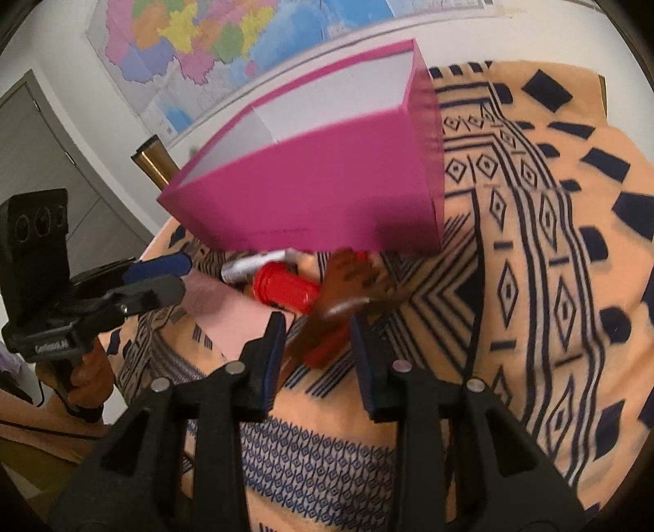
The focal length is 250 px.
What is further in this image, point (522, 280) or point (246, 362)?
point (522, 280)

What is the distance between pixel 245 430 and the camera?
13.8 centimetres

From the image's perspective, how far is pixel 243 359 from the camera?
0.083 m

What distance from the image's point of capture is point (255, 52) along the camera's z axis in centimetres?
32.9

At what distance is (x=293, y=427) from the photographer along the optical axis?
128mm

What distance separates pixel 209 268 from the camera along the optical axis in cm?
29.3

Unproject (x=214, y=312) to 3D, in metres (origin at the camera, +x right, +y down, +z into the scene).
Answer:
(-0.089, 0.047, 0.202)

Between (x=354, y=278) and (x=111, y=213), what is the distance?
5.041 feet

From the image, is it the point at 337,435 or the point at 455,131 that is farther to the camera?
the point at 455,131

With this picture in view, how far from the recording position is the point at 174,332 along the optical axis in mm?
246

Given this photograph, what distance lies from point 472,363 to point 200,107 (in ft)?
2.183

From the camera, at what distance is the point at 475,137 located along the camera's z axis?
216 mm

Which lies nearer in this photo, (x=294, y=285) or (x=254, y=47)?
(x=294, y=285)

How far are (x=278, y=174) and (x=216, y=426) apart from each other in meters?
0.140

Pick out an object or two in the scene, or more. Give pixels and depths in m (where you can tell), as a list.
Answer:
- red cylinder (285,288): 0.175 m
- brass cylinder (153,162): 0.452 m
- tube (256,264)

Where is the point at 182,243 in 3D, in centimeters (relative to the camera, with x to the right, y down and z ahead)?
(-23.8, -2.4, 40.0)

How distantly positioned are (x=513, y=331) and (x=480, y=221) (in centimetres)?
8.4

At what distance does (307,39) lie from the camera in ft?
0.945
